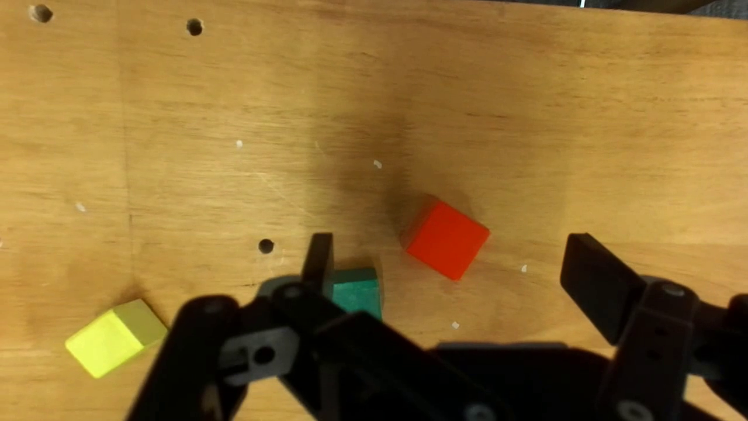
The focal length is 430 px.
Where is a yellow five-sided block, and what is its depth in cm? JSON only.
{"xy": [128, 328], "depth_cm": 23.9}
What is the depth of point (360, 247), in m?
0.270
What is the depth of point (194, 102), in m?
0.247
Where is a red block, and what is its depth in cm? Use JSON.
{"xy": [445, 237], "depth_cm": 23.9}
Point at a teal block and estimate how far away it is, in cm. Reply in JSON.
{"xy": [357, 297], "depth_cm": 24.4}
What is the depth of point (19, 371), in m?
0.267
